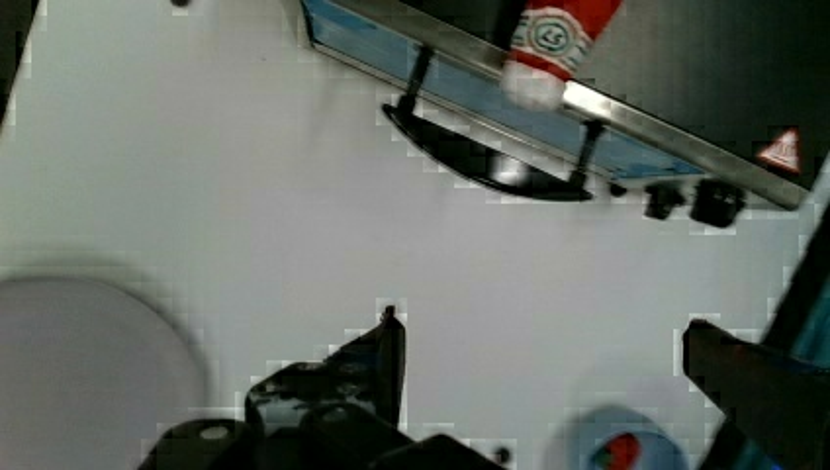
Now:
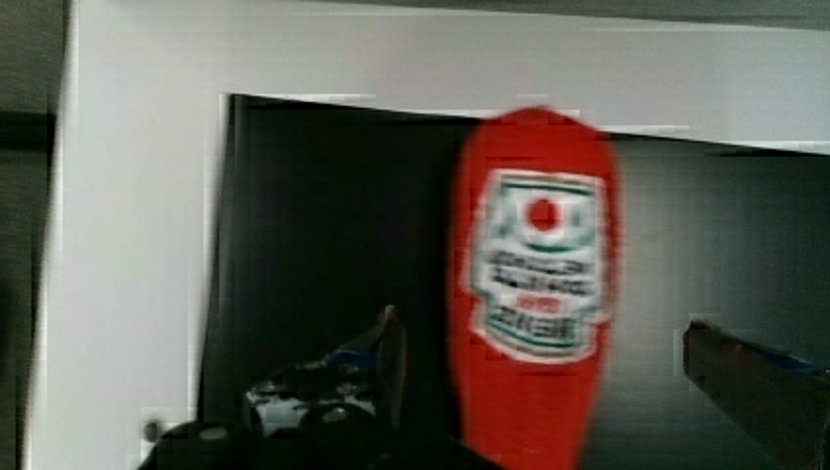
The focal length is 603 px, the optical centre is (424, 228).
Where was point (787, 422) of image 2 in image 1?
on the gripper
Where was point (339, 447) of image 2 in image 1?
on the gripper
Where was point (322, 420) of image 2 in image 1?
on the gripper
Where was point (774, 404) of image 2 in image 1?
on the gripper
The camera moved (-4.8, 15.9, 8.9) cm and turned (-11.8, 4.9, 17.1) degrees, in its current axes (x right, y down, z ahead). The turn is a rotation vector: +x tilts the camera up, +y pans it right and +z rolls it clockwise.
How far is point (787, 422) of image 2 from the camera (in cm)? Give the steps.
In image 1: it moves with the camera, so can't triangulate
Depth by eye ≈ 12.6 cm
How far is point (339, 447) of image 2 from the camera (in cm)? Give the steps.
In image 1: it moves with the camera, so can't triangulate
Depth by eye ≈ 9.3 cm
